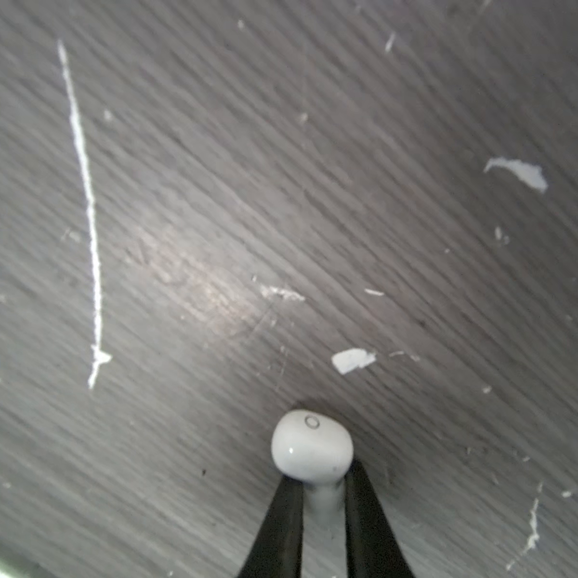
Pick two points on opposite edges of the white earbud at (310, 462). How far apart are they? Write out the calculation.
Real size ≈ 2.0 cm
Opposite edges: (271, 454), (346, 471)
Size in the image = √((346 − 271)² + (471 − 454)²) = 77 px
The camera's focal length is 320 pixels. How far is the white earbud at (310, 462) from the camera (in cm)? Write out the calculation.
Depth = focal length × real size / size in the image = 320 × 2.0 / 77 = 8.3 cm
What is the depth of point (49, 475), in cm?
9.7
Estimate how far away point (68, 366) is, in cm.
9.0
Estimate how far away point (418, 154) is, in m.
0.08
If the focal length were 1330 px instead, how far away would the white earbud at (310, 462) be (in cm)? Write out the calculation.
Depth = focal length × real size / size in the image = 1330 × 2.0 / 77 = 34.5 cm
